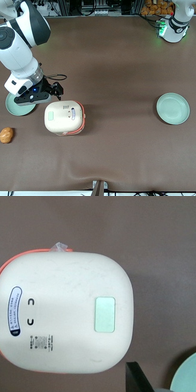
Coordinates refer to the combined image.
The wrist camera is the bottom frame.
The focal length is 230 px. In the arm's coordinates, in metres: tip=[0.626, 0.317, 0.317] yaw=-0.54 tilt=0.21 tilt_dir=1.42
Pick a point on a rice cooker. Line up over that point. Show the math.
Rice cooker: at (63, 311)
Going straight down, the gripper lands at: (76, 330)
Error right in the picture ≈ -0.016 m
Error up in the picture ≈ 0.024 m
Picture right, in the arm's axes = (cos(yaw), sin(yaw)) = (cos(-0.54), sin(-0.54)) = (0.858, -0.514)
Picture up, in the arm's axes = (-sin(yaw), cos(yaw)) = (0.514, 0.858)
Move = error right * picture right + error up * picture up = -0.016 * (0.858, -0.514) + 0.024 * (0.514, 0.858) = (-0.001, 0.029) m
Goal = tip + move = (0.626, 0.317) + (-0.001, 0.029) = (0.625, 0.346) m
Length of the move = sqrt((-0.001)^2 + 0.029^2) = 0.029 m
Lined up before moving (within 0.02 m)? 0.029 >= 0.02, so no
